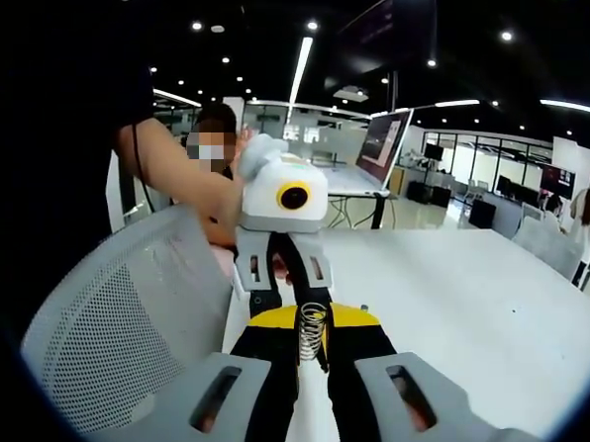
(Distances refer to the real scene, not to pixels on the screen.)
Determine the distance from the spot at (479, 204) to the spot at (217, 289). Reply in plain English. The distance is about 517.6 cm.
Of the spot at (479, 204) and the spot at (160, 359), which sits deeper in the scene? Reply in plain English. The spot at (479, 204) lies farther out.
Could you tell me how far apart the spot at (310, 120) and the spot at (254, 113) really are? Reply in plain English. Around 159.1 cm.
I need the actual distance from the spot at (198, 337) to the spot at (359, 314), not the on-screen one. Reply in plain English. Close to 23.4 cm.
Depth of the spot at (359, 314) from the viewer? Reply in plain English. Estimated at 9.1 cm.
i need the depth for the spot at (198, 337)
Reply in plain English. The spot at (198, 337) sits about 22.4 cm away.
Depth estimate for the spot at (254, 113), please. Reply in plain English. 529.1 cm or so.
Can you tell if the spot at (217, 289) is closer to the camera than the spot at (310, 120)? yes
